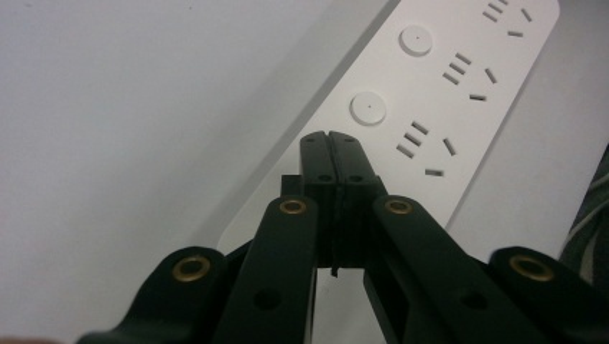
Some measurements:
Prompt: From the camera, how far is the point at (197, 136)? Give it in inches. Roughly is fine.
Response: 6

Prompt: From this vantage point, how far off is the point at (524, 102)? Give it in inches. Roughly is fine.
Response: 7

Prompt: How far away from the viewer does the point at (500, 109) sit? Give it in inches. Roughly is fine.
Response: 5

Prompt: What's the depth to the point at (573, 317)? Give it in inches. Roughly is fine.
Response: 2

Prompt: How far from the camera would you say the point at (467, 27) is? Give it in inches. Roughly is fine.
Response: 6

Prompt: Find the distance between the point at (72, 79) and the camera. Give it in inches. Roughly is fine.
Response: 6

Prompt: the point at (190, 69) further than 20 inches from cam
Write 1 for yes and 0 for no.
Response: 0

